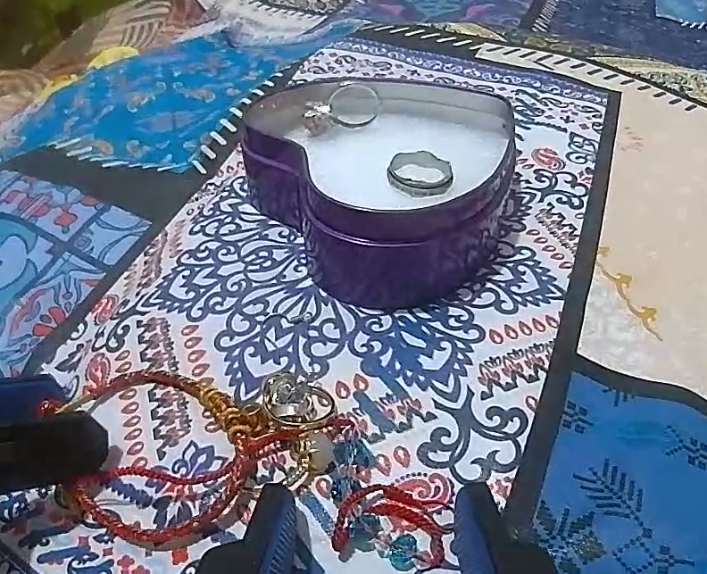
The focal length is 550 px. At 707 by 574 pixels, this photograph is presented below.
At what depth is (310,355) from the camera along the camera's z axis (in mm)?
155

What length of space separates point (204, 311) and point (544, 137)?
0.565 ft

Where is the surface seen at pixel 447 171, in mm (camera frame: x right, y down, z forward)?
(31, -39, 180)

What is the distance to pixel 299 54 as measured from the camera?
14.22 inches

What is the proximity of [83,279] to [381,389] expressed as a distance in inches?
5.48

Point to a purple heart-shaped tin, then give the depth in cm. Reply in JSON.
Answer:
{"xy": [377, 196], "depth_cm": 16.5}

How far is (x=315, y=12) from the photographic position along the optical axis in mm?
551

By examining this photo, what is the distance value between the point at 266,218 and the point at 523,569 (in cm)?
15.8

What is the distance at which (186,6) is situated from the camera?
1003 mm

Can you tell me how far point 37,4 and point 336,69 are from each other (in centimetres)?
155.9

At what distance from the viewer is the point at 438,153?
19.1cm

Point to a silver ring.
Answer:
[421, 170]

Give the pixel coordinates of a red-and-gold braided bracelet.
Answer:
(171, 455)

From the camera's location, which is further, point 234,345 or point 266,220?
point 266,220

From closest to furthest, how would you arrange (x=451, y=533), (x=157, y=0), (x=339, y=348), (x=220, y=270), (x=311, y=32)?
(x=451, y=533), (x=339, y=348), (x=220, y=270), (x=311, y=32), (x=157, y=0)

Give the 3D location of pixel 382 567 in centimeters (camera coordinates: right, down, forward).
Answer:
(0.6, 5.7, 10.3)

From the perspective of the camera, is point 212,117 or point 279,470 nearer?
point 279,470

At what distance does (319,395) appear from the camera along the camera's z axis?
0.144 m

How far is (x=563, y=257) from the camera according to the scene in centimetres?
18.4

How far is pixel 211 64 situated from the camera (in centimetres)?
35.6
